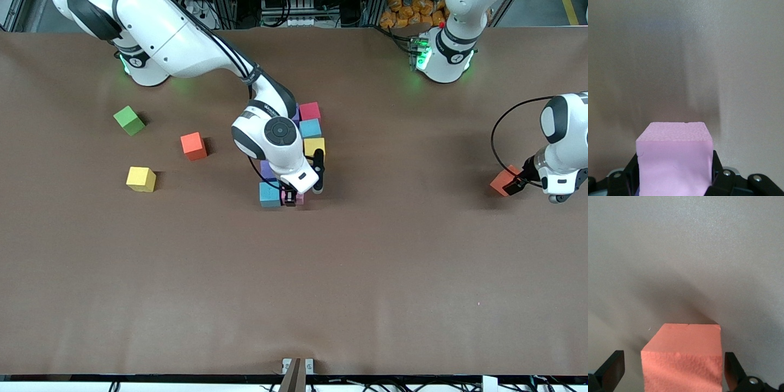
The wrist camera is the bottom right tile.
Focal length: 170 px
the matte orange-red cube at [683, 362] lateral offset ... 9 mm right
